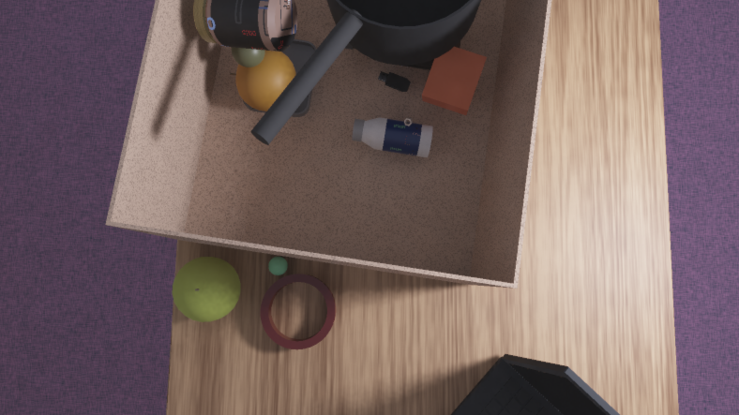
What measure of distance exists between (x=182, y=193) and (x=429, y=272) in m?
0.362

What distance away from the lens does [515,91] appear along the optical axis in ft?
2.133

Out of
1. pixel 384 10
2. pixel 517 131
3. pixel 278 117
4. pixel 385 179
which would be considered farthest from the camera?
pixel 385 179

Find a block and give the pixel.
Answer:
[454,80]

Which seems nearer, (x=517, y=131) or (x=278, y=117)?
(x=278, y=117)

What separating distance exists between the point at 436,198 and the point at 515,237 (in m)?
0.220

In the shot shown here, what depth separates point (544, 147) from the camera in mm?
774

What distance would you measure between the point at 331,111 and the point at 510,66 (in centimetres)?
25.0

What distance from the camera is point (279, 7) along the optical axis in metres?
0.588

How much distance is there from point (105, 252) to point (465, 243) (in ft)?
4.088

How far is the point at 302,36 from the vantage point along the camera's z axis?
78.4 centimetres

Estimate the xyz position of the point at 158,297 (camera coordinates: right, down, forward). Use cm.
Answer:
(-60.8, 25.9, 160.1)

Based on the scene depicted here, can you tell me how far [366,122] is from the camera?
2.417ft

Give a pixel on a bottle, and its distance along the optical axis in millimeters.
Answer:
(394, 136), 725 millimeters

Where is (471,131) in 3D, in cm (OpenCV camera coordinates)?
(14.5, -10.8, 77.2)

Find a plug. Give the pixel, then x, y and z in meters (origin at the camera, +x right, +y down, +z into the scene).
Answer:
[395,81], at (0.037, -0.179, 0.771)

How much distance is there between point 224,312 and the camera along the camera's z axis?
0.687m

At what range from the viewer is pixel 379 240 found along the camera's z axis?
750 millimetres

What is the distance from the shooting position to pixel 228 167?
75.9 centimetres

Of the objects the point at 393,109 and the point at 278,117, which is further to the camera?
the point at 393,109

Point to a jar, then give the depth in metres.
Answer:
[246, 16], 0.586 metres
